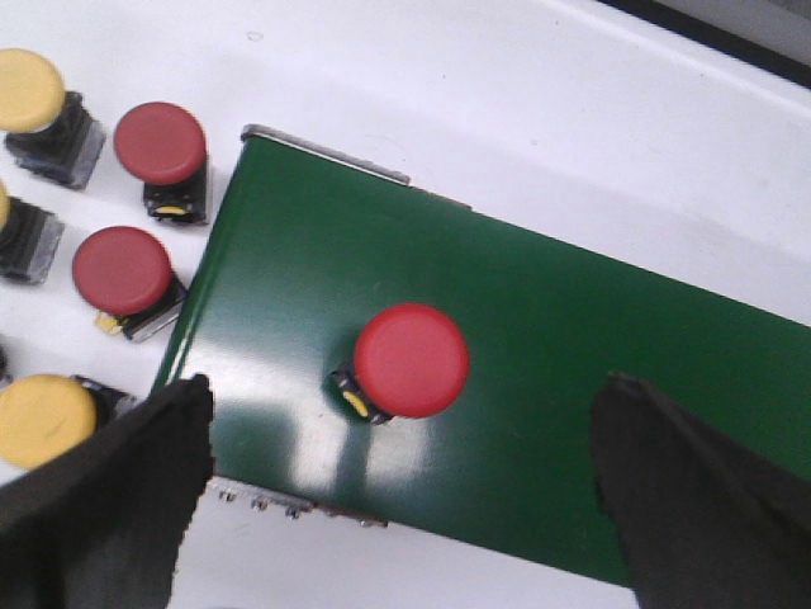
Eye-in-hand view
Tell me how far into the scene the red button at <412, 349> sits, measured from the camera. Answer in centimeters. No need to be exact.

Around 21 cm.

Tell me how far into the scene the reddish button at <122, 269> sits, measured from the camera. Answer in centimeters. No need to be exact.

Around 26 cm.

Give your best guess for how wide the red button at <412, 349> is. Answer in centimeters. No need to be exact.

4 cm wide.

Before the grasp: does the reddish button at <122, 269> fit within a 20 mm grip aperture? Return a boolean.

false

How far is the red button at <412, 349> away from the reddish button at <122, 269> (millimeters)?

Close to 131 mm.

